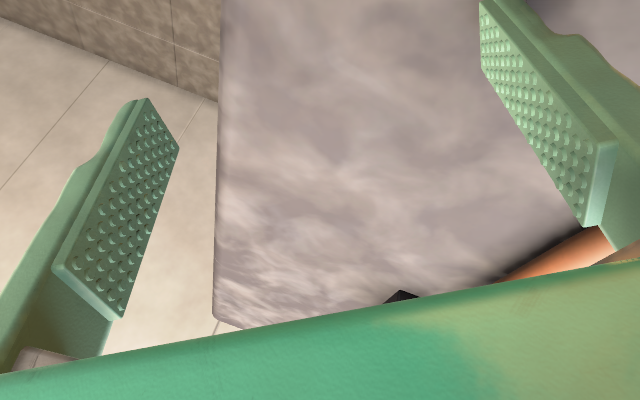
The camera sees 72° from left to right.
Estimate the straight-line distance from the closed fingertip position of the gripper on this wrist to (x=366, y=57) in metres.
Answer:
0.032

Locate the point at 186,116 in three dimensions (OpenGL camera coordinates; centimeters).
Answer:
(-45.8, 28.7, -150.7)

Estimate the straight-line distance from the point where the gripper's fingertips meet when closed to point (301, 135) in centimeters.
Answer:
7.0

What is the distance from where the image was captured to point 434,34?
146 mm

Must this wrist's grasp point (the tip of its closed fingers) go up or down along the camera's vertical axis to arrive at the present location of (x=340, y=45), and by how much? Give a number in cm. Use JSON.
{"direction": "up", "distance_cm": 1.9}

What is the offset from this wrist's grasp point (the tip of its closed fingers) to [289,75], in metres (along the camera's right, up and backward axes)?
(-0.010, 0.014, -0.040)

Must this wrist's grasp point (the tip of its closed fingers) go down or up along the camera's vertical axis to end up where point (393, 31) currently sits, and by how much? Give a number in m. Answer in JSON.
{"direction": "up", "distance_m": 0.020}

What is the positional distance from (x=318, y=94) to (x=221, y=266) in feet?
0.829

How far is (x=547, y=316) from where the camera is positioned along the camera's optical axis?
1.72 inches

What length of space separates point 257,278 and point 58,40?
1.566m

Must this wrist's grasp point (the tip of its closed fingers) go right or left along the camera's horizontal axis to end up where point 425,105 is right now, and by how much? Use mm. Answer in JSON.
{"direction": "right", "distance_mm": 44}

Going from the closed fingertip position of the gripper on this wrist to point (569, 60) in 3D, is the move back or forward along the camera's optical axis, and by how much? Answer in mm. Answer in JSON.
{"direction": "back", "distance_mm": 49}

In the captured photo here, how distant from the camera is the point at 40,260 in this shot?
3.71 inches

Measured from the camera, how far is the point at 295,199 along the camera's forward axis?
0.261 metres

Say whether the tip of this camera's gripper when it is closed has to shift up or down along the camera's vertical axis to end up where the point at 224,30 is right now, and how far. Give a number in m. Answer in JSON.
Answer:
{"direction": "up", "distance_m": 0.030}

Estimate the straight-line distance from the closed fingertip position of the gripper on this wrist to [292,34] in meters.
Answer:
0.034

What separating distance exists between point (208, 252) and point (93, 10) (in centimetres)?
84.3

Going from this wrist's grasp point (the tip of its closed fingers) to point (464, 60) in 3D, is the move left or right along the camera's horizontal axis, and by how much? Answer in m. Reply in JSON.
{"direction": "right", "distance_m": 0.052}

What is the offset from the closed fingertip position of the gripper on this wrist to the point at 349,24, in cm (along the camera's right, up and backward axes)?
(1.3, 2.4, -1.2)

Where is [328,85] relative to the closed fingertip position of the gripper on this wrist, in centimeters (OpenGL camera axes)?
(0.6, 0.9, -3.8)
